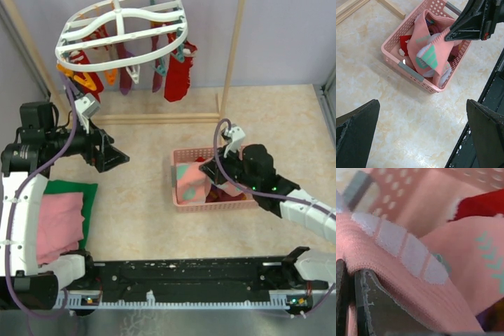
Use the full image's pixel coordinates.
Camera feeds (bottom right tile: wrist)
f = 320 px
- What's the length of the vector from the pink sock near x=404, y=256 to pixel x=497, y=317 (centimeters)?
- I'd say 11.7 cm.
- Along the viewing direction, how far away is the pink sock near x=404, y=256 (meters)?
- The pink sock near x=404, y=256 sits about 0.154 m away.
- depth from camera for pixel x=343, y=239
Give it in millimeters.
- Close to 145 mm.
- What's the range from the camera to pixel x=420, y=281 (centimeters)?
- Maybe 15.2 cm.
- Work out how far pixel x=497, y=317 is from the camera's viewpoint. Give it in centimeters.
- About 24.4 cm.
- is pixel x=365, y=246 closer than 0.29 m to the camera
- Yes.
